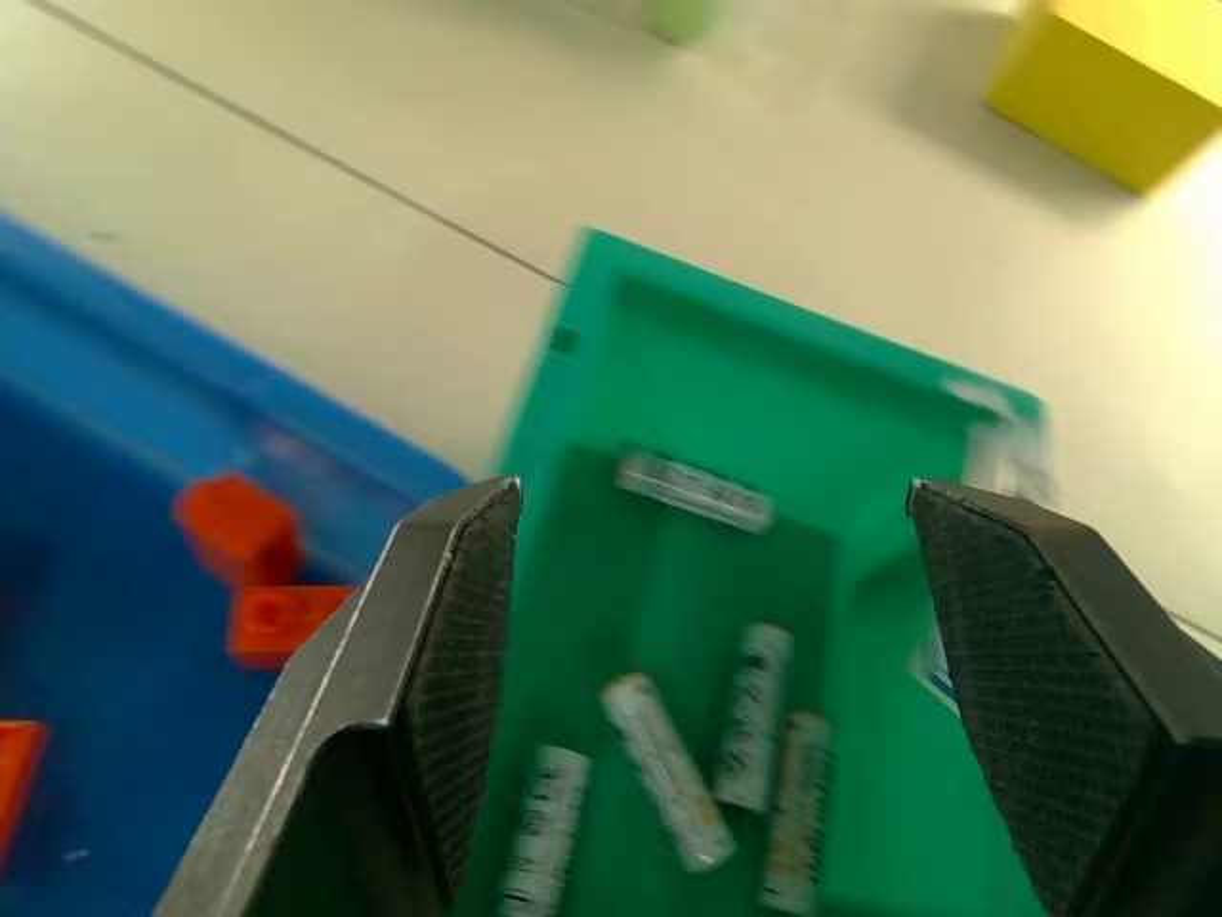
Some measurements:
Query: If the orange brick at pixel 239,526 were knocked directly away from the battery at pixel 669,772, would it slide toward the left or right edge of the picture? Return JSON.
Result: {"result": "left"}
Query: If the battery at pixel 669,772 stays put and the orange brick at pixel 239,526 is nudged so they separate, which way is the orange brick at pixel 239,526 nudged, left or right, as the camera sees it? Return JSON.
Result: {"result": "left"}
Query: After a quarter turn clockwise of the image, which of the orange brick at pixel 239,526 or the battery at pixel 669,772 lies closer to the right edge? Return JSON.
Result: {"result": "the orange brick"}
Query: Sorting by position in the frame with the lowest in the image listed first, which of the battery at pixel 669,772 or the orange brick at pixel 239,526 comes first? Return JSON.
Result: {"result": "the battery"}
